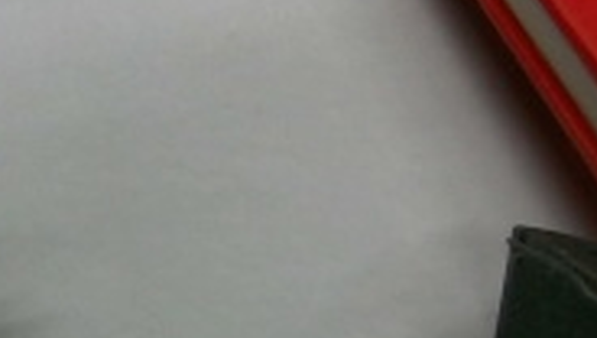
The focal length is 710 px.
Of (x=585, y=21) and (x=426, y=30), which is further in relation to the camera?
(x=426, y=30)

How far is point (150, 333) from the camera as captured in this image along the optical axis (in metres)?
0.10

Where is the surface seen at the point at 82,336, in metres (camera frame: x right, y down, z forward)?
(-0.032, 0.025, 0.101)

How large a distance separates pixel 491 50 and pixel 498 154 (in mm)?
24

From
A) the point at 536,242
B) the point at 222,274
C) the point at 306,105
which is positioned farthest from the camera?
the point at 306,105

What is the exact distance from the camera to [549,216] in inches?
4.97

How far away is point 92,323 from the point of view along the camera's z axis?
0.10 meters

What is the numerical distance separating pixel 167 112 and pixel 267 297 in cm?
3.9

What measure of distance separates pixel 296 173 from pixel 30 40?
5.7 centimetres

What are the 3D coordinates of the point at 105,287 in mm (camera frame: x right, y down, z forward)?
(-30, 19, 106)

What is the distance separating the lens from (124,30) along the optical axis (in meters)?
0.13

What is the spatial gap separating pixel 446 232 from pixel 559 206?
21 millimetres

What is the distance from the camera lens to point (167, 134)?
0.404 feet

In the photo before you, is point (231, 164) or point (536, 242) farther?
point (231, 164)

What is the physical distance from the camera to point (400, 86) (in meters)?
0.14

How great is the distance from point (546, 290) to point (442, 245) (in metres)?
0.04

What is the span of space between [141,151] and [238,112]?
0.02 m

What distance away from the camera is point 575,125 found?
0.12 metres

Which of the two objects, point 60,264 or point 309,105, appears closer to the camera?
point 60,264

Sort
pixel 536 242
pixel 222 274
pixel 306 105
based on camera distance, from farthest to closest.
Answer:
pixel 306 105 > pixel 222 274 > pixel 536 242

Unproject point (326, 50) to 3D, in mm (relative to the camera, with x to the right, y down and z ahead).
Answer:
(5, -22, 139)

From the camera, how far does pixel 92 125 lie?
0.12m

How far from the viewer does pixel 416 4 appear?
149mm
